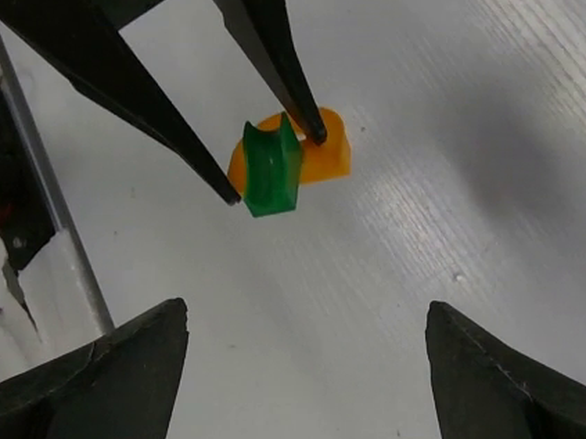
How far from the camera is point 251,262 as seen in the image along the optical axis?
15.12 inches

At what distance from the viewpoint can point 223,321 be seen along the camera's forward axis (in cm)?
39.6

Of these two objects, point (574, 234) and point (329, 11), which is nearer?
point (574, 234)

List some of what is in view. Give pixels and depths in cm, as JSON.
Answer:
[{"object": "white table", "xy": [493, 180], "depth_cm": 28.5}]

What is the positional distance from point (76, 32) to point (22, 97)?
0.50 m

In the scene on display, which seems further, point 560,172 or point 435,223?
point 435,223

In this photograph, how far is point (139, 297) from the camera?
1.494 ft

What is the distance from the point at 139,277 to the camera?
457 mm

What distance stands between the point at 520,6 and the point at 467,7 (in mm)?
29

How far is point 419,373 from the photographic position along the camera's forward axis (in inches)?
11.94

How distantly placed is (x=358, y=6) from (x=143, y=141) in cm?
21.5

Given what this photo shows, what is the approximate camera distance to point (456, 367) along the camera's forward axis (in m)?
0.11

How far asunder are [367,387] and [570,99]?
19.5 centimetres

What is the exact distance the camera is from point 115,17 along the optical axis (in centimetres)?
20.1

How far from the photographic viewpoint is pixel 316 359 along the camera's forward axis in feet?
1.13

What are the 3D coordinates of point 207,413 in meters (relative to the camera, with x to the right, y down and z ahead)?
(-0.063, 0.144, 0.401)

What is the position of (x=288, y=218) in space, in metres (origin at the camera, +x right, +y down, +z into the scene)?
(-0.002, -0.001, 0.366)

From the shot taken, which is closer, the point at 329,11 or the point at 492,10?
the point at 492,10
